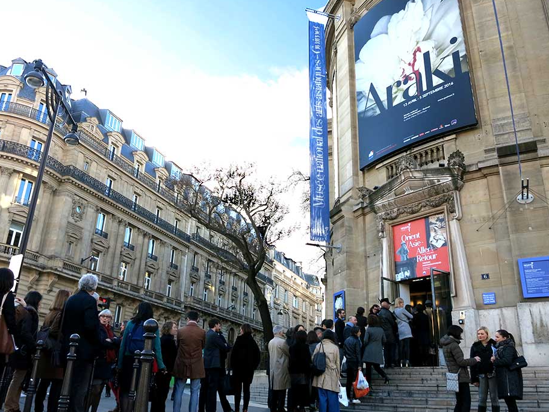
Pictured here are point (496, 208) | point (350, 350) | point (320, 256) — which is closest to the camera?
point (350, 350)

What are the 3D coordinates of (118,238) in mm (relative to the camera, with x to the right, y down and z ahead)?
(-14278, 3022, 38490)

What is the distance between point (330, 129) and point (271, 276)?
46.3m

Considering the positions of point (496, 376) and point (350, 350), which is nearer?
point (496, 376)

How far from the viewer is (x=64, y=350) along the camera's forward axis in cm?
511

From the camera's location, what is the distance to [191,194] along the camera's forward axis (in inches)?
965

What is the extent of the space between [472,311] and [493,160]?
4.83 metres

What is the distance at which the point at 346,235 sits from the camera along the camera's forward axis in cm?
1745

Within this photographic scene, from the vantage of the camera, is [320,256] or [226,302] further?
[226,302]

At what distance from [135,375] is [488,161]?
1294cm

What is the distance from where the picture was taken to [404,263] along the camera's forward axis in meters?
15.4

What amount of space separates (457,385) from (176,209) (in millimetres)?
44013

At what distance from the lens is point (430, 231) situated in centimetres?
1488

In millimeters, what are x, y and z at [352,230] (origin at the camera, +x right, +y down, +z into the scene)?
(3217, 1017, 17590)

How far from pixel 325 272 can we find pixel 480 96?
14.6 metres

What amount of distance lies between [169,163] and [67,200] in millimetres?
20203

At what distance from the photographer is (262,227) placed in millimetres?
23217

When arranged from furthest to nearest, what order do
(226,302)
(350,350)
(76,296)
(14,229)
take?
1. (226,302)
2. (14,229)
3. (350,350)
4. (76,296)

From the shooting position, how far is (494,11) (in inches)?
606

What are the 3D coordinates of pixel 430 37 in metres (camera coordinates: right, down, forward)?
(5.98, -6.46, 16.57)

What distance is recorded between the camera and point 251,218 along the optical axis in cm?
2273

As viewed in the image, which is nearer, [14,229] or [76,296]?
[76,296]

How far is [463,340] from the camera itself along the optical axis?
12.6m
